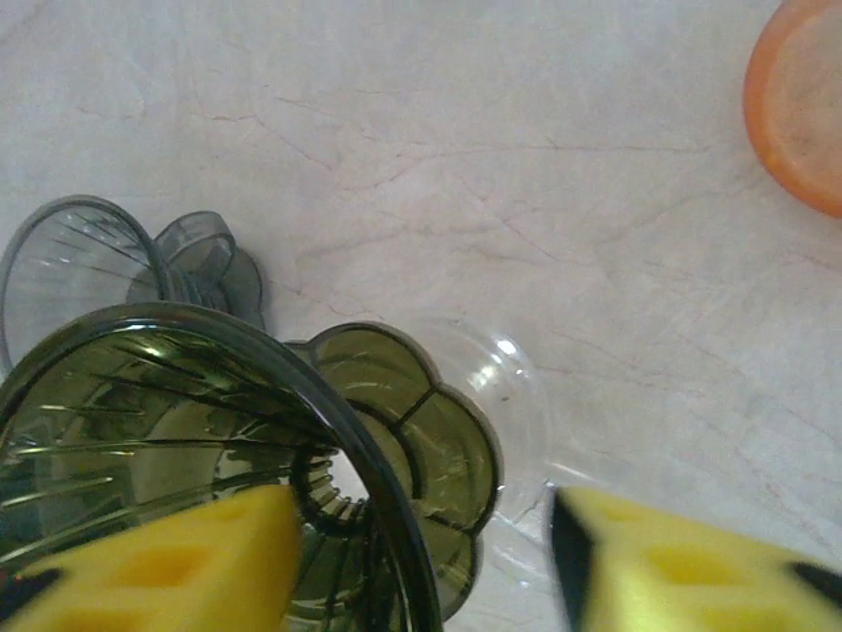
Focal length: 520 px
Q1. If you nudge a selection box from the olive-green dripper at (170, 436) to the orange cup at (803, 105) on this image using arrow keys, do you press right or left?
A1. Right.

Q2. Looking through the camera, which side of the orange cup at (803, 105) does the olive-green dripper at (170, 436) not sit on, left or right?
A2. Right.

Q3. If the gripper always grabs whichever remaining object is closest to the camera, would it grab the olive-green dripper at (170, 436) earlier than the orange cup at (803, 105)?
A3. Yes.

